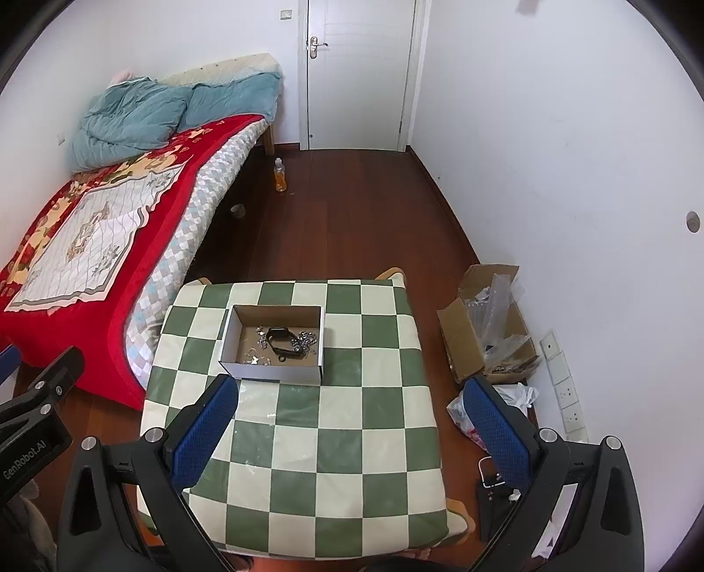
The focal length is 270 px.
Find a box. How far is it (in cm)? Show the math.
Location: (243, 336)
Edge pixels: (271, 381), (273, 305)
Size in pixels = √((273 - 271)² + (381 - 305)²) = 76 px
Real size ≈ 14.2 cm
Distance = focal length × real size / size in pixels = 270 × 14.2 / 76 = 50.4 cm
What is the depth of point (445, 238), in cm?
144.7
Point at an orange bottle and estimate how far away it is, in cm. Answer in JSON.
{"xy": [280, 171], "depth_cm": 154.9}
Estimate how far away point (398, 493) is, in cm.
35.9
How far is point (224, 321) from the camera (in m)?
0.54
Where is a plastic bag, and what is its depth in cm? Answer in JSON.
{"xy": [519, 396], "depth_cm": 68.3}
